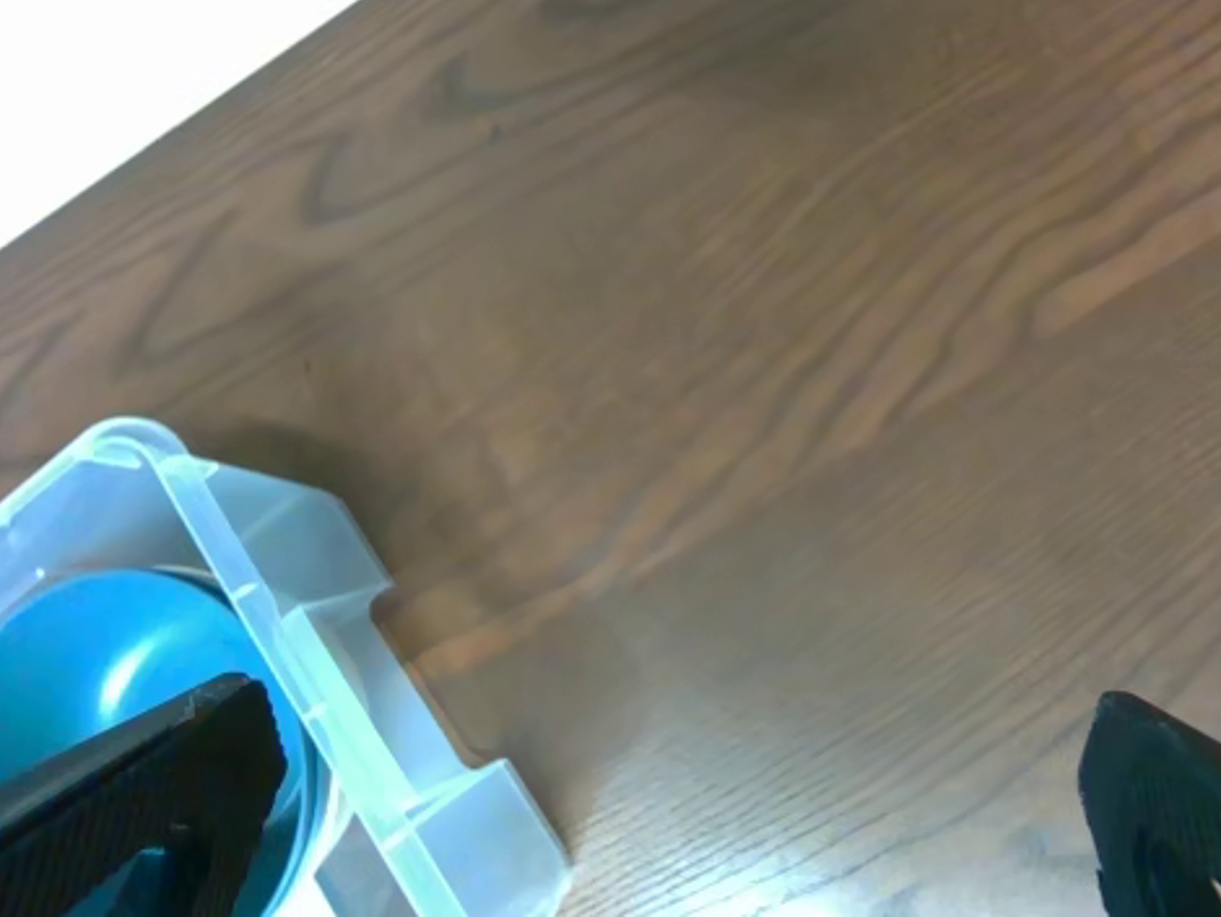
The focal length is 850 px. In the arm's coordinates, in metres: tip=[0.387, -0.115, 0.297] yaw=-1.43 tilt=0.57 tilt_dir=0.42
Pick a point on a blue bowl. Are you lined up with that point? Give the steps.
Blue bowl: at (123, 635)
Where the gripper would land: (786, 597)
Error right in the image ≈ -0.305 m
Error up in the image ≈ -0.020 m
Image right, in the arm's axes = (cos(yaw), sin(yaw)) = (cos(-1.43), sin(-1.43)) = (0.140, -0.990)
Image up, in the arm's axes = (-sin(yaw), cos(yaw)) = (0.990, 0.140)
Move = error right × image right + error up × image up = -0.305 × (0.140, -0.990) + (-0.020) × (0.990, 0.140) = (-0.062, 0.299) m
Goal = tip + move = (0.387, -0.115) + (-0.062, 0.299) = (0.325, 0.184) m
Length of the move = √((-0.062)² + 0.299²) = 0.305 m
Lined up (within 0.02 m)? 0.305 ≥ 0.02, so no
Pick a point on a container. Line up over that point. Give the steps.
Container: at (448, 850)
Where the gripper would land: (786, 597)
Error right in the image ≈ -0.123 m
Error up in the image ≈ -0.092 m
Image right, in the arm's axes = (cos(yaw), sin(yaw)) = (cos(-1.43), sin(-1.43)) = (0.140, -0.990)
Image up, in the arm's axes = (-sin(yaw), cos(yaw)) = (0.990, 0.140)
Move = error right × image right + error up × image up = -0.123 × (0.140, -0.990) + (-0.092) × (0.990, 0.140) = (-0.108, 0.109) m
Goal = tip + move = (0.387, -0.115) + (-0.108, 0.109) = (0.279, -0.006) m
Length of the move = √((-0.108)² + 0.109²) = 0.153 m
Lined up to begin with (within 0.02 m)? 0.153 ≥ 0.02, so no
